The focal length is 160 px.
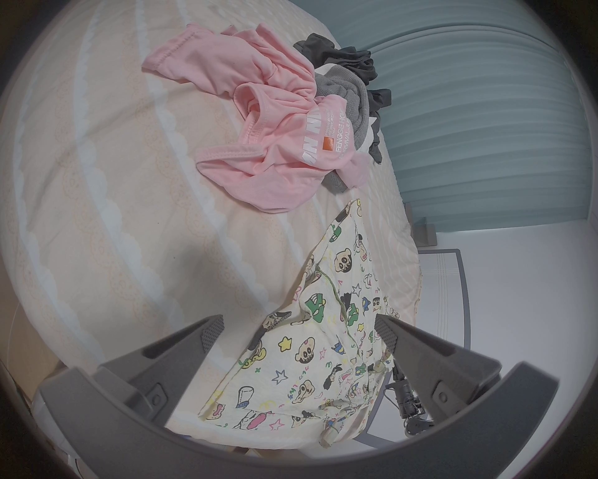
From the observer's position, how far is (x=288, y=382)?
0.186 meters

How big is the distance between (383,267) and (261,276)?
0.495 meters

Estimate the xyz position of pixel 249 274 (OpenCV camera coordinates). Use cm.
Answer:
(-5.0, 3.6, 16.3)

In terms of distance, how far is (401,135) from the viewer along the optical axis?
1.020 metres

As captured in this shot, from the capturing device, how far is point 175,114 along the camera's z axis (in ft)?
0.352

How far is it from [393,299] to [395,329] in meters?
0.634

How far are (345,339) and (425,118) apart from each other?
1514 mm

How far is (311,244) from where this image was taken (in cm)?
23.8

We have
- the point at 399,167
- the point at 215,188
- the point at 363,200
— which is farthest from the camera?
the point at 399,167

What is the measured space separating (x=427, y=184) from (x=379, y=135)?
2.519 feet

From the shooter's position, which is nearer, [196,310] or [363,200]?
[196,310]

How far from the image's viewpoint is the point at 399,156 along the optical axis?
1140 millimetres

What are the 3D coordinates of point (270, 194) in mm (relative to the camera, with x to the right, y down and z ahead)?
(-29, -48, 168)

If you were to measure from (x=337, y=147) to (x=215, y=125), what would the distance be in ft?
0.477

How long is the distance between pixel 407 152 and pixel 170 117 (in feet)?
5.070

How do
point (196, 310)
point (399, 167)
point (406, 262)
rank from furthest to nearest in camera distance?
1. point (399, 167)
2. point (406, 262)
3. point (196, 310)

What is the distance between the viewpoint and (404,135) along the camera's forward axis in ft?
3.310

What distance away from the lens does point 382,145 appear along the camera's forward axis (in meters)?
0.801

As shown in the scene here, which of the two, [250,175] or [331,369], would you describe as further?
[331,369]

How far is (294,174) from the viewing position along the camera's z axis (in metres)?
0.191

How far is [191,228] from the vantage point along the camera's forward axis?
124 millimetres

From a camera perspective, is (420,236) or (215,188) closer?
(215,188)

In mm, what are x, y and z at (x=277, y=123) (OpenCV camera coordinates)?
(-24, -138, 167)
